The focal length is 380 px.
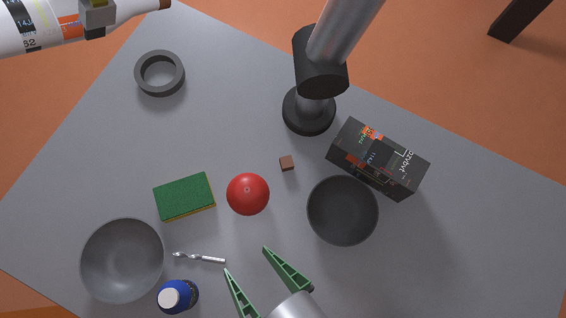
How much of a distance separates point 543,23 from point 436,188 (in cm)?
181.2

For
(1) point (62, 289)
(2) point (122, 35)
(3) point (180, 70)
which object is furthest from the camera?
(2) point (122, 35)

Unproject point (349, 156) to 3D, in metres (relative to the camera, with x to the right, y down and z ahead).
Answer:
(0.122, -0.005, 0.697)

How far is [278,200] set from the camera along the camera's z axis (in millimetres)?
750

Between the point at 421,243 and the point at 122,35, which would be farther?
the point at 122,35

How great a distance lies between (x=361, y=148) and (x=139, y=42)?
54.8 cm

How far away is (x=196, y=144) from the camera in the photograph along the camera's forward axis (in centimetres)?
77.9

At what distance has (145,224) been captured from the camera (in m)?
0.690

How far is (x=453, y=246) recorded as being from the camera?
735mm

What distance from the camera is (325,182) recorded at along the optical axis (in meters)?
0.731

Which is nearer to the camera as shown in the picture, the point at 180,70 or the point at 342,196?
the point at 342,196

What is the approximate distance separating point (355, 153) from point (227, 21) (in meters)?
1.490

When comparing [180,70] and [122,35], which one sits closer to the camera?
[180,70]

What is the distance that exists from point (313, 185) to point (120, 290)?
0.406 m

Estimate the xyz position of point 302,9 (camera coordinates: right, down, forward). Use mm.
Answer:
(104, -783, 1973)

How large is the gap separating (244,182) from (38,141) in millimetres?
1457

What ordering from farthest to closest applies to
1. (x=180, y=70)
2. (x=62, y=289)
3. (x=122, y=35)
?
(x=122, y=35) > (x=180, y=70) > (x=62, y=289)

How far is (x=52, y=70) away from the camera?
1.814m

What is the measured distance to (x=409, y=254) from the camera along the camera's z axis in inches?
28.64

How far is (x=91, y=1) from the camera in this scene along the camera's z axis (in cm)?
39.6

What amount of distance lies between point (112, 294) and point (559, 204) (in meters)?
0.884

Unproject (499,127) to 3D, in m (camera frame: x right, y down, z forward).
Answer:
(1.042, -0.150, 1.808)

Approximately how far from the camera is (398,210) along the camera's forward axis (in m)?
0.753
